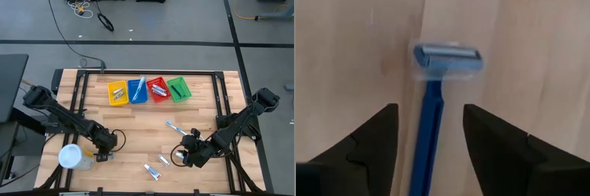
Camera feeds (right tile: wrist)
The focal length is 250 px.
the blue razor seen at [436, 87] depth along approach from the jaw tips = 3.6 cm
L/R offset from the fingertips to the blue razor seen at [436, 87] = right: 0.5 cm
